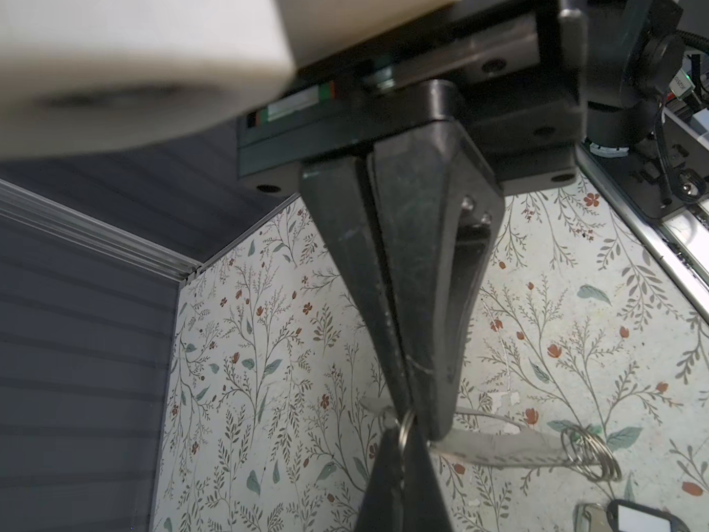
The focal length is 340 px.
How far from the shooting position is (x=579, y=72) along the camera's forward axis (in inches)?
3.10

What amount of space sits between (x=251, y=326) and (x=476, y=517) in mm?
408

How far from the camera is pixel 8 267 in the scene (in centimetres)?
59.9

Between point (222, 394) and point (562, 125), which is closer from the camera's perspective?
point (562, 125)

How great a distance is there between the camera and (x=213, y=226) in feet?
2.493

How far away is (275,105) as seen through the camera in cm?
10.6

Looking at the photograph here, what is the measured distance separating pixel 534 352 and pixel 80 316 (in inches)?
27.66

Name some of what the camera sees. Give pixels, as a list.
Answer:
- keyring (498, 446)

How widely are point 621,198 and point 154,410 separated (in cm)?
75.9

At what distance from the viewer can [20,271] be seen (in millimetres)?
609

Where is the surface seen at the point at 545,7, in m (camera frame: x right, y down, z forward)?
(0.042, -0.053, 0.069)

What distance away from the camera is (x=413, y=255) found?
0.086 m

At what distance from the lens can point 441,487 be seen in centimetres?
31.7

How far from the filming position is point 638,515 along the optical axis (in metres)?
0.223

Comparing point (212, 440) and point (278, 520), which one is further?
point (212, 440)

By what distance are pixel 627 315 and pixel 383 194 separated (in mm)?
292

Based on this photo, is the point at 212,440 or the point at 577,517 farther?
the point at 212,440

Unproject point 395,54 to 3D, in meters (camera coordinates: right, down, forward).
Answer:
(0.011, -0.050, 0.084)
